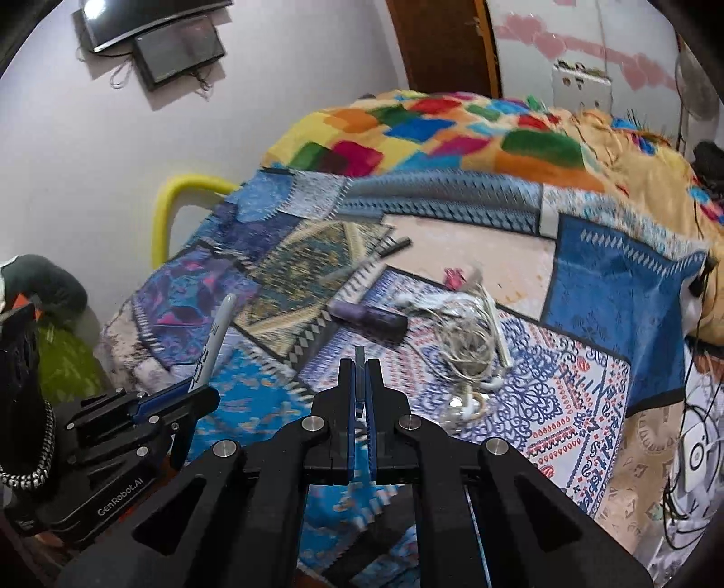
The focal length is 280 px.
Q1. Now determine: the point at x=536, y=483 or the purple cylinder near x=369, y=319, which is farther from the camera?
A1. purple cylinder near x=369, y=319

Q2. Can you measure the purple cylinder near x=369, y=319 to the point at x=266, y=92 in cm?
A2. 147.8

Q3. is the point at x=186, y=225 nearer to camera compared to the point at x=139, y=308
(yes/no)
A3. No

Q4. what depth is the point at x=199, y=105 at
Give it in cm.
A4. 87.7

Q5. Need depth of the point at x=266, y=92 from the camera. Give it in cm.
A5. 112.1

